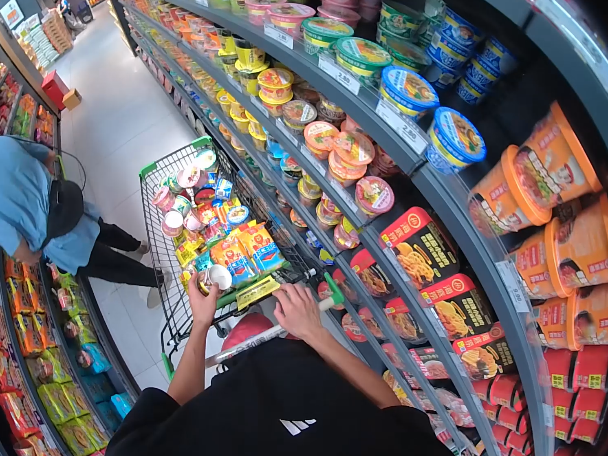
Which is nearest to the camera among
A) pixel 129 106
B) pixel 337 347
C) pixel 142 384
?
pixel 337 347

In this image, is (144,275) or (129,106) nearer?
(144,275)

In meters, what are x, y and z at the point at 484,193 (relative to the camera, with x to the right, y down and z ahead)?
(0.264, -0.054, 0.295)

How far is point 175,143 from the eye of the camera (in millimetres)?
1820

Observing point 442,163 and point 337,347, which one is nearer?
point 442,163

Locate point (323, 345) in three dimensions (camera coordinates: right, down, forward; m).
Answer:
(0.048, 0.262, 0.525)

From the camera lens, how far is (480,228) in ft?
1.03

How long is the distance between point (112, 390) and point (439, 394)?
1817 mm

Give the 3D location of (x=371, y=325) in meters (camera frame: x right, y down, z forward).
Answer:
(0.310, 0.430, 1.043)

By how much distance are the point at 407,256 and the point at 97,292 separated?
1877 mm

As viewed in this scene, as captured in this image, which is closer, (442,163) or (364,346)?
(442,163)

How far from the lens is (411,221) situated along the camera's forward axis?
0.52 metres

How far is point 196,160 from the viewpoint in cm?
100.1

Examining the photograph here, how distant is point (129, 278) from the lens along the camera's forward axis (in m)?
1.36

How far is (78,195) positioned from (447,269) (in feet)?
3.80

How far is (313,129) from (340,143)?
121 mm

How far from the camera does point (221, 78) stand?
763 mm

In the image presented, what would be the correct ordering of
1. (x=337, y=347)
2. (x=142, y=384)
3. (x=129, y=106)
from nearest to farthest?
1. (x=337, y=347)
2. (x=142, y=384)
3. (x=129, y=106)

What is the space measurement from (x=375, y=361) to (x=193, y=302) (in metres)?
1.15

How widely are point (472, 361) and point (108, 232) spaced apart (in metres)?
2.03

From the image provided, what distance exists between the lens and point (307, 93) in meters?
0.68

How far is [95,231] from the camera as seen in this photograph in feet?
2.40

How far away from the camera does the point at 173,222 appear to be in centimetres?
91.5
